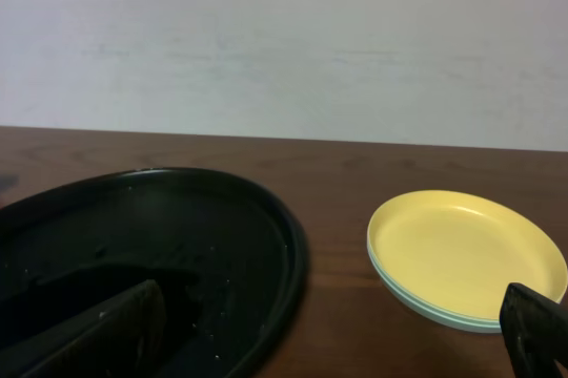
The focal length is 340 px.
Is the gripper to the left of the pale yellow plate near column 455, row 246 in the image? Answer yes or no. Yes
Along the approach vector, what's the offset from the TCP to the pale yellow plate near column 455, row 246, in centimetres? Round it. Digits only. 24
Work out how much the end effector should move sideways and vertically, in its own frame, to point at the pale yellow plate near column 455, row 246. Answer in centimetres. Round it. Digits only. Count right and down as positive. (14, 14)
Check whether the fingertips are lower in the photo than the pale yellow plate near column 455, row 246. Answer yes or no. Yes
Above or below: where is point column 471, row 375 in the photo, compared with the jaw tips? Below
